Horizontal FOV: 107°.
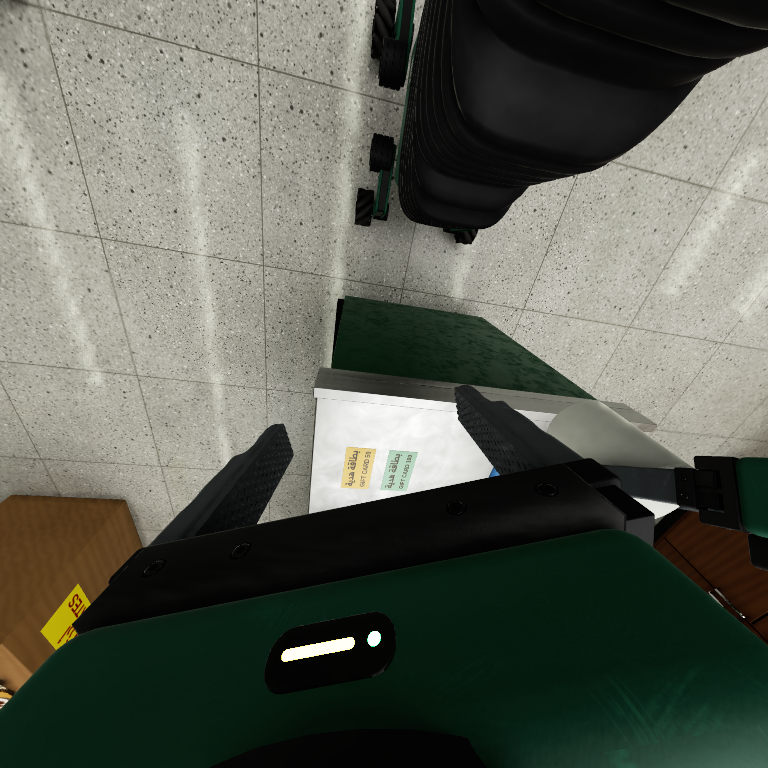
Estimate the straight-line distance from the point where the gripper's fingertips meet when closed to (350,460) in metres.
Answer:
0.44

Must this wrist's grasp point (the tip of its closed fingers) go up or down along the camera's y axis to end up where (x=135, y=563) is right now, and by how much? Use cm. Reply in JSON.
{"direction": "down", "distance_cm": 1.9}

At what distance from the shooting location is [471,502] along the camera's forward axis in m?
0.07

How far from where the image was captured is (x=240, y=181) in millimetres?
1041

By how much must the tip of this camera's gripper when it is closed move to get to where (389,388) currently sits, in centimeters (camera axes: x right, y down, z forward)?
(1.7, -1.7, 30.8)

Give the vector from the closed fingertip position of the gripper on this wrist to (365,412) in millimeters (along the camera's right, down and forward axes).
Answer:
(-28, 30, 359)

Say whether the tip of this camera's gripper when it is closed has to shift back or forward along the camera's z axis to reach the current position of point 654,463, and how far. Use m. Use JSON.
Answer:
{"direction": "forward", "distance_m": 0.070}

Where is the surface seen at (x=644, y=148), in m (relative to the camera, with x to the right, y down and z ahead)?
(1.007, -0.910, 1.092)

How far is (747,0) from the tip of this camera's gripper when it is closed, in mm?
405

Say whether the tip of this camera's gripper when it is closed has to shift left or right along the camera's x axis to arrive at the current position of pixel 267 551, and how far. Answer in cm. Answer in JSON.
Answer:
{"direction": "left", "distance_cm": 1.8}

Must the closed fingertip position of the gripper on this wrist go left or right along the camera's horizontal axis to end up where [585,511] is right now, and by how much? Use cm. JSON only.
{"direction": "right", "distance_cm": 4.8}

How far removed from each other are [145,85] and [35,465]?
195.5 cm

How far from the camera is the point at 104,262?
1.13 metres

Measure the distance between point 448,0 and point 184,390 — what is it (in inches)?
63.66

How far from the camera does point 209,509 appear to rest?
10.4cm

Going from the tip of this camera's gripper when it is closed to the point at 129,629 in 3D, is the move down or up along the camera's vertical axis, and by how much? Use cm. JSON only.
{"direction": "down", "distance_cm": 2.0}

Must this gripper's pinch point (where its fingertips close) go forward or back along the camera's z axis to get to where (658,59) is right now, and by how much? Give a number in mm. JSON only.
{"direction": "forward", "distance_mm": 93}

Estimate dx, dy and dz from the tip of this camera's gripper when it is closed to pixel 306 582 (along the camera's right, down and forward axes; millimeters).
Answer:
(-7, 14, -129)

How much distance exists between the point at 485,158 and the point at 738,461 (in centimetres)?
44.8

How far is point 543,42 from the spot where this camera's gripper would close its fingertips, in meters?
0.40
